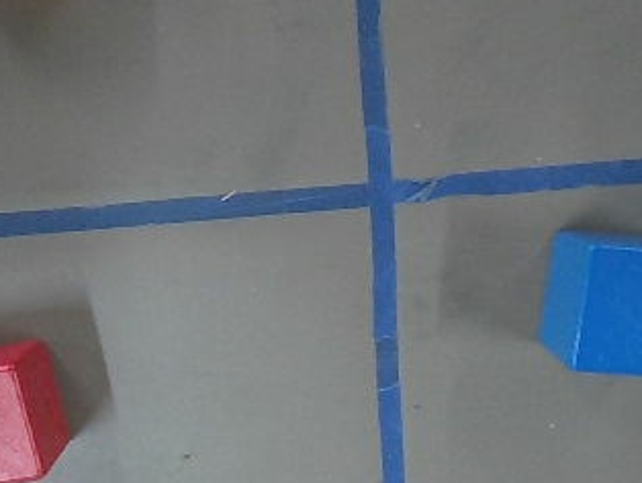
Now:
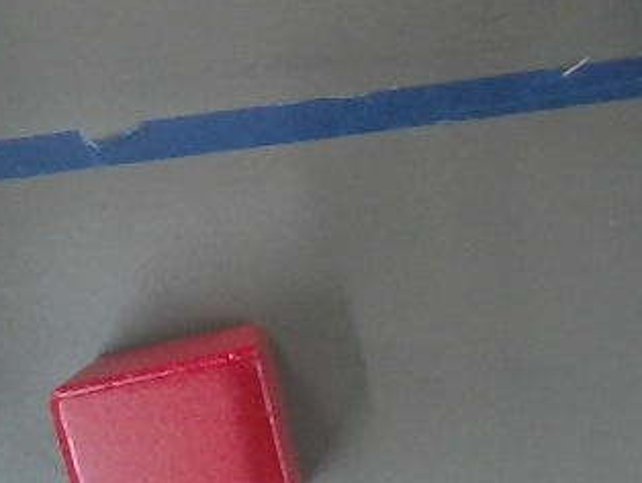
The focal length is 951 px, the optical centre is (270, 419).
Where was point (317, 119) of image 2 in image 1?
[74, 219]
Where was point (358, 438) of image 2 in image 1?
[104, 410]
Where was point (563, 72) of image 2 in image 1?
[221, 198]
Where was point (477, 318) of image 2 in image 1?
[174, 341]
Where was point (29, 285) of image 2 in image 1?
out of view
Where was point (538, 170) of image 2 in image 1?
[208, 256]
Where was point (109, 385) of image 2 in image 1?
out of view
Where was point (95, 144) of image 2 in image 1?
out of view
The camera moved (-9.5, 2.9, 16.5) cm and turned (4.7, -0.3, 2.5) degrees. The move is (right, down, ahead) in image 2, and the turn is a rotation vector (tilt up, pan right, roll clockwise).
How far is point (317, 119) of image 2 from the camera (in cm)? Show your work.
Match in image 1: (74, 219)
Lens distortion: small
Without the rotation = (74, 219) rotated by (-4.7, 0.3, -2.5) degrees = (75, 308)
Disparity in x = 75 - 317 = -242 px
Pixels from centre = 75 - 270 = -195 px
Depth = (focal length * move right - pixels from centre * move ahead) / disparity = (951 * (-9.5) - (-195) * 16.5) / (-242) = (-9034.5 - (-3217.5)) / (-242) = -5817 / (-242) = 24.0 cm
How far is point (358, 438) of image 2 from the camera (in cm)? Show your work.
Match in image 1: (104, 410)
Lens distortion: small
Without the rotation = (104, 410) rotated by (-4.7, 0.3, -2.5) degrees = (110, 495)
Disparity in x = 110 - 358 = -248 px
Pixels from centre = 110 - 270 = -160 px
Depth = (focal length * move right - pixels from centre * move ahead) / disparity = (951 * (-9.5) - (-160) * 16.5) / (-248) = (-9034.5 - (-2640)) / (-248) = -6394.5 / (-248) = 25.8 cm
